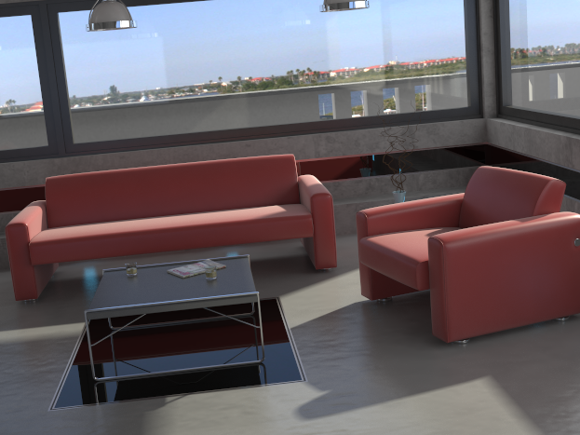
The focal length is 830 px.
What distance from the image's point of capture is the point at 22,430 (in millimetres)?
4260

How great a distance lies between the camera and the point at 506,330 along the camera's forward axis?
5158mm

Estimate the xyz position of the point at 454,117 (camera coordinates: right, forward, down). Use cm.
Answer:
(166, 835, -101)

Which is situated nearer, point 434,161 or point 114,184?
point 114,184

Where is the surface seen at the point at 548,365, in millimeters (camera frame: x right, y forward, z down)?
(1416, 4577, 810)

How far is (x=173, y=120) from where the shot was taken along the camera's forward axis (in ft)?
26.6

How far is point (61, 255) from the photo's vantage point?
6403 mm

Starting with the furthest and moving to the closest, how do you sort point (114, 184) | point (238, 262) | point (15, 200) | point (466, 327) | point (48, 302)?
point (15, 200) > point (114, 184) > point (48, 302) > point (238, 262) > point (466, 327)

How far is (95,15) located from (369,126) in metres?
3.17

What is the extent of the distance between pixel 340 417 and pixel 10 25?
17.9ft

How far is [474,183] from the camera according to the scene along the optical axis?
19.2 feet

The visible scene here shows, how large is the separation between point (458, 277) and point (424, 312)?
2.68ft

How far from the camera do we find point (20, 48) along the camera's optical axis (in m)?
7.83

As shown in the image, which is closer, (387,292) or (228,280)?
(228,280)

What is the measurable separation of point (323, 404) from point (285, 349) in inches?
33.9

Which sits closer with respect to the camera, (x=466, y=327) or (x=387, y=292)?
(x=466, y=327)

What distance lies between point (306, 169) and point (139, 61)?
6.42ft

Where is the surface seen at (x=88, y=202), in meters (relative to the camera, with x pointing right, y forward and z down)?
(-1.76, 7.17, -0.13)

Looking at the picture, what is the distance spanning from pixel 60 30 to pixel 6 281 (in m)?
2.45

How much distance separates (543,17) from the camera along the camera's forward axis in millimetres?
7149

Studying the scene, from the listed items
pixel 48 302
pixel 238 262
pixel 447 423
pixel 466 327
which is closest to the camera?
pixel 447 423

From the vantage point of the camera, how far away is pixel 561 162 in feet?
21.8

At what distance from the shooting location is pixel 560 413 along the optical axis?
158 inches
